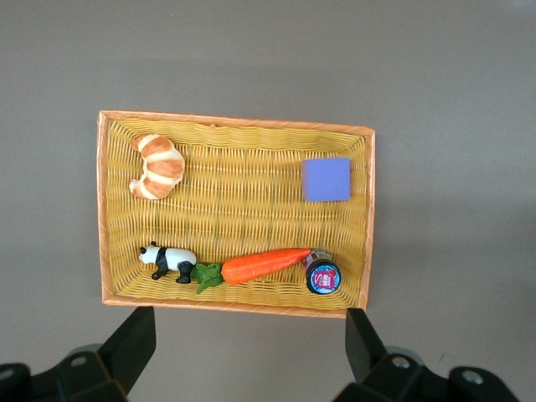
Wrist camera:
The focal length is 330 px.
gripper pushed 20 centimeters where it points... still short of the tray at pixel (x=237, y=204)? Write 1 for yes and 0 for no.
1
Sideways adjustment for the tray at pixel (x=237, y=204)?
0.044 meters left
